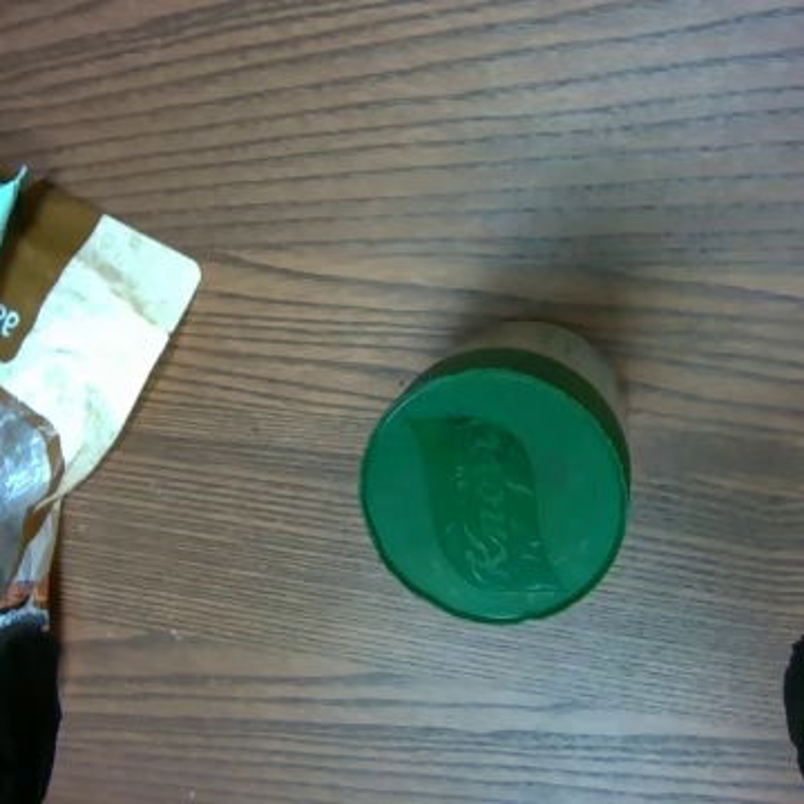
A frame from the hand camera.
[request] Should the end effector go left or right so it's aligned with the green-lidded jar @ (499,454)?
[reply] right
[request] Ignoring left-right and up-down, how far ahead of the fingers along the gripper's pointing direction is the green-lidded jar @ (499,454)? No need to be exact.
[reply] 0.08 m
